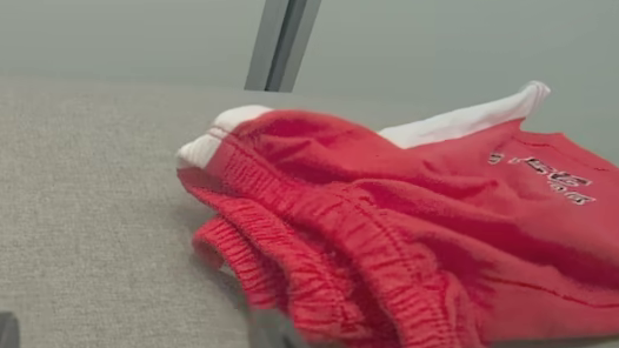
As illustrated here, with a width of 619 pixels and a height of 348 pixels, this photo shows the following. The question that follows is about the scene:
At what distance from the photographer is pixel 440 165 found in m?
0.26

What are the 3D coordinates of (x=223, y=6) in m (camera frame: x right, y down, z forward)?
(-0.099, -0.188, 0.694)

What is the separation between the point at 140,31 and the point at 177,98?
0.32 metres

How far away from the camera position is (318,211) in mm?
214

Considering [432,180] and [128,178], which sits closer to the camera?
[432,180]

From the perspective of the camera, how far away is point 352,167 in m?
0.23

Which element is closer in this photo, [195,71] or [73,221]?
[73,221]

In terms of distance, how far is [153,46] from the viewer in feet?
2.22

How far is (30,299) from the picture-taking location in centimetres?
18.2

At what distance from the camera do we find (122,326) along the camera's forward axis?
0.18 meters

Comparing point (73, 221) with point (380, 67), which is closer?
point (73, 221)

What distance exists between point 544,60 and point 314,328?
80.4 cm

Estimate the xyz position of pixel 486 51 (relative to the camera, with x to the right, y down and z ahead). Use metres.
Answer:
(0.217, -0.152, 0.871)

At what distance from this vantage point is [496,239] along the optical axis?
0.753 feet

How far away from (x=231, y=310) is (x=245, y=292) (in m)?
0.01

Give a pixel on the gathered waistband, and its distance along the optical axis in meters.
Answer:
[332, 252], 0.207 meters

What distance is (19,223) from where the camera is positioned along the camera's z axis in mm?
215

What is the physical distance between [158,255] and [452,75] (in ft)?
2.33
